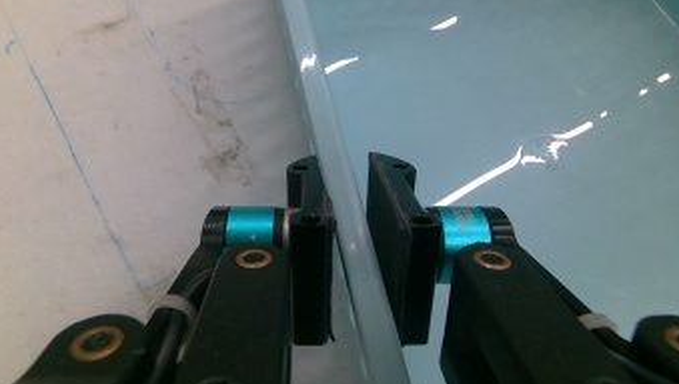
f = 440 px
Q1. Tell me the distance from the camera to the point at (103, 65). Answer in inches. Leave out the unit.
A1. 7.7

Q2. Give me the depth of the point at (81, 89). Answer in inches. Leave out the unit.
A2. 7.4

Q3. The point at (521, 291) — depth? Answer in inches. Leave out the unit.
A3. 2.7

